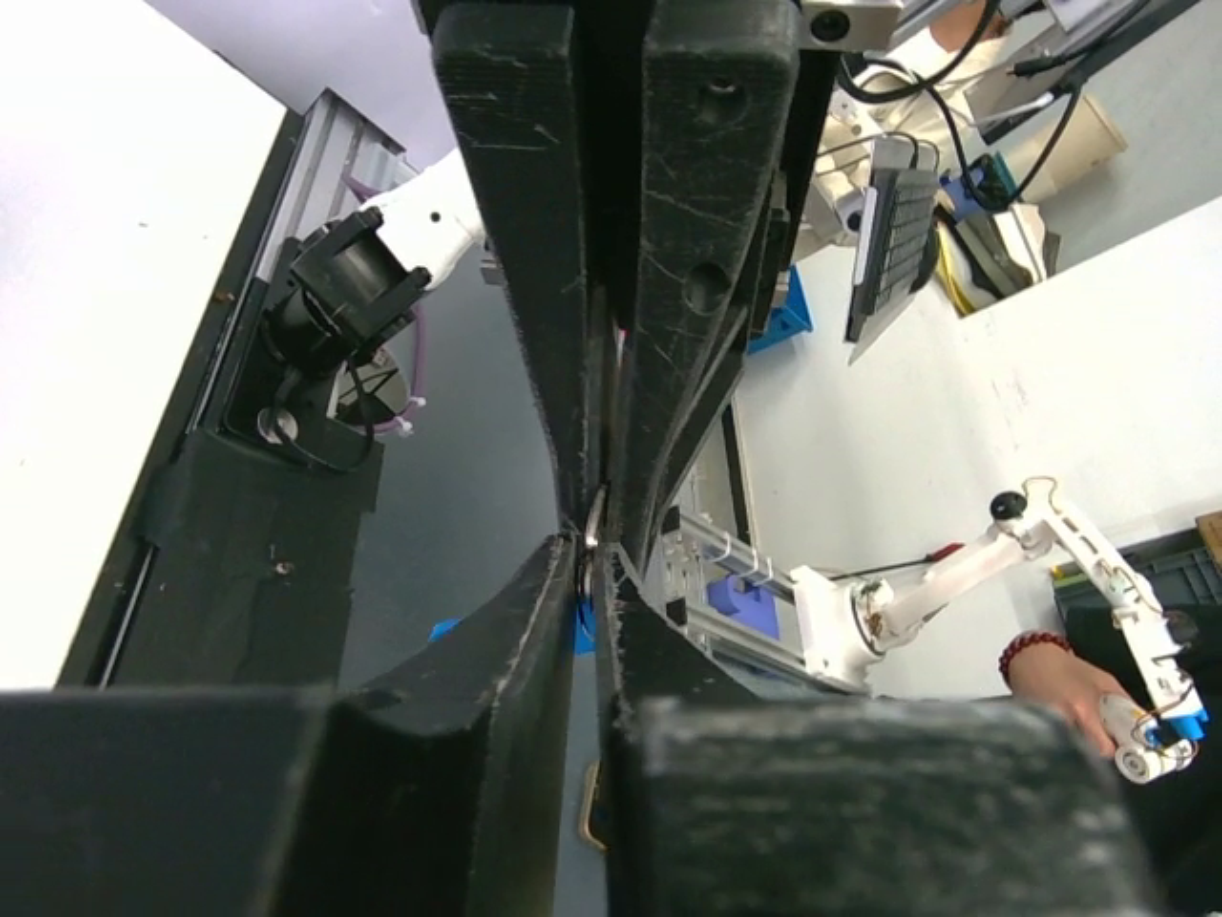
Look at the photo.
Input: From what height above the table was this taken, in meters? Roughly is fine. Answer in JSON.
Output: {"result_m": 0.47}
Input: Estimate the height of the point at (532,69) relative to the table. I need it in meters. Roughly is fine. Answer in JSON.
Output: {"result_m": 0.43}
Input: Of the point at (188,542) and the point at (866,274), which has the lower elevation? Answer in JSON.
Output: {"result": "point at (188,542)"}
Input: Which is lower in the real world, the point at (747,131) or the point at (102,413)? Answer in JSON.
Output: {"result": "point at (102,413)"}
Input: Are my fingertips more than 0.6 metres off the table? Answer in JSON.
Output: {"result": false}
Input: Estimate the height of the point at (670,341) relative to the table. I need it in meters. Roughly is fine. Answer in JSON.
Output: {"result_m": 0.41}
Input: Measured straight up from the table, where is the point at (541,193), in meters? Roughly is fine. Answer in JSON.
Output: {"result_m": 0.41}
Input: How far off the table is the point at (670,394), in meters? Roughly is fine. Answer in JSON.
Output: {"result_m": 0.41}
